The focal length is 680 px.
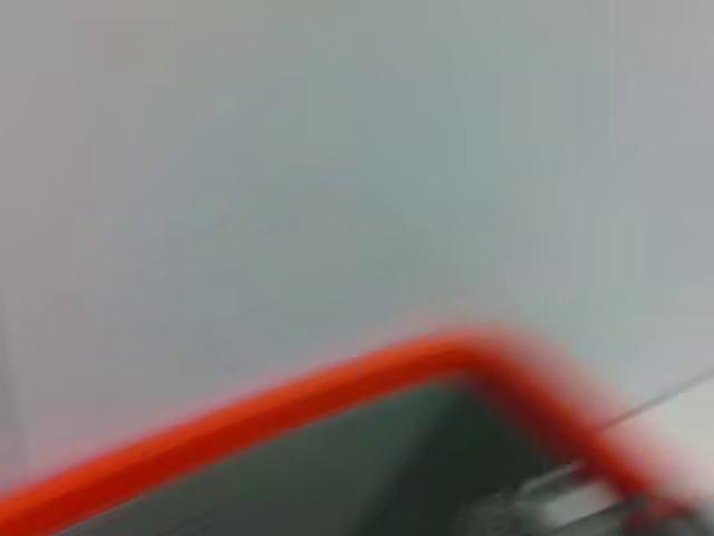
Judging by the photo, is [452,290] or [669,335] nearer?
[452,290]

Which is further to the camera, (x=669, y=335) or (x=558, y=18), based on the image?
(x=669, y=335)

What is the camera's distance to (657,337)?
54.3cm

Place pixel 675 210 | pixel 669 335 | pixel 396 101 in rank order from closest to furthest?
pixel 396 101 < pixel 675 210 < pixel 669 335

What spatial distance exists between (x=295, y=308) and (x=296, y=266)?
0.022m

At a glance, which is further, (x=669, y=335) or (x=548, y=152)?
(x=669, y=335)

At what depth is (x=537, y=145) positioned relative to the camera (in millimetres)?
361

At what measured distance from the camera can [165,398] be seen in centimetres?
31.4

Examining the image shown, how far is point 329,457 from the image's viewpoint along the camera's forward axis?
14.60 inches

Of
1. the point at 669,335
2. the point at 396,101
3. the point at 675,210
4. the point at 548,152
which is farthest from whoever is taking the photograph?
the point at 669,335

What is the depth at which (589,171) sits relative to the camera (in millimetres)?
389

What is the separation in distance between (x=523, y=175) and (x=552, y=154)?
0.068ft

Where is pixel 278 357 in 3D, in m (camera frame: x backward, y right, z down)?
(-0.331, -0.035, 0.042)

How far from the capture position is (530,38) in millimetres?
329

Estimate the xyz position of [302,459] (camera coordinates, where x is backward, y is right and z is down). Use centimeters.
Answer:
(-36.1, -2.5, 9.9)

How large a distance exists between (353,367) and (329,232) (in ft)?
0.283

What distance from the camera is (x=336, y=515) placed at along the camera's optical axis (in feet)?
1.321

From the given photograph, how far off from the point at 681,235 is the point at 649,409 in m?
0.197

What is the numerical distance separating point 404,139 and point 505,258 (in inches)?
4.36

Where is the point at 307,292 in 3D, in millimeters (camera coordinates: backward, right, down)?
(-322, -20, 9)

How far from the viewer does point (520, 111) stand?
1.134 ft

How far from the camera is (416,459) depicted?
1.302 feet

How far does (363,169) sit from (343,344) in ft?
0.323
